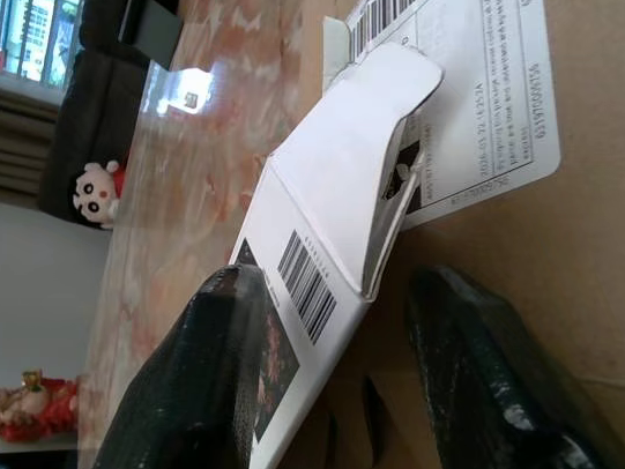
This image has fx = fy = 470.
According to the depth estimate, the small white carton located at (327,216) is 12.2 cm from the camera.
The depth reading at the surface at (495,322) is 7.5 cm.
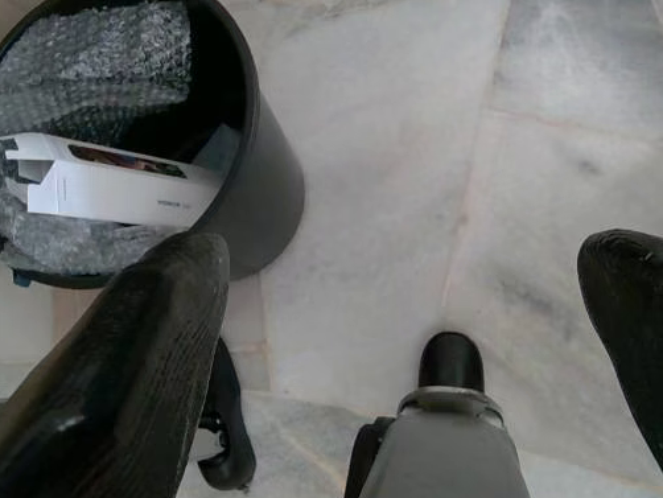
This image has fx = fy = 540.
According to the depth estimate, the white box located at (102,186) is 51.2 cm from the camera.
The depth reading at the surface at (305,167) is 71.3 cm.
